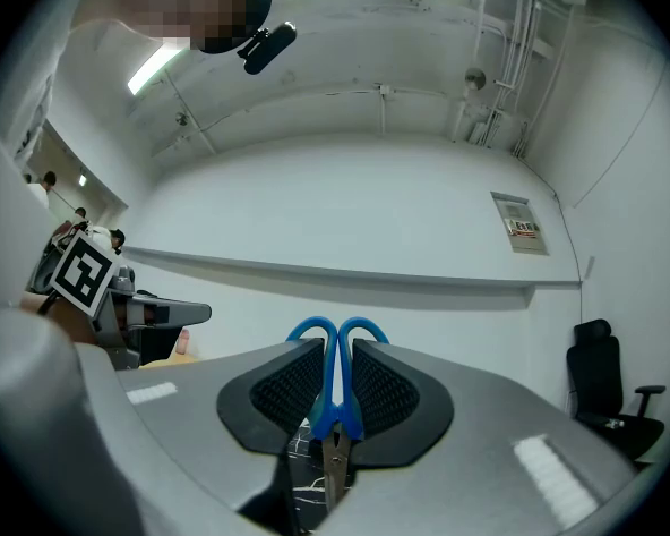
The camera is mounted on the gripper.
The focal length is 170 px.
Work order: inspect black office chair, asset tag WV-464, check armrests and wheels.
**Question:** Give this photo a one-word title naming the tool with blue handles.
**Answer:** Scissors

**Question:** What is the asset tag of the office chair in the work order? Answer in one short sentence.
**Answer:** The office chair's asset tag is WV-464.

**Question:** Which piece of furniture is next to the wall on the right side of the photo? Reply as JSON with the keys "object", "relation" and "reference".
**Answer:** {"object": "black office chair", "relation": "next to", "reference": "white wall"}

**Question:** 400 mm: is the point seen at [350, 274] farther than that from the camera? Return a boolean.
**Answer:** true

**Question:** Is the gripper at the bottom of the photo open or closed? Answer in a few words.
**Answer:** Closed on an object

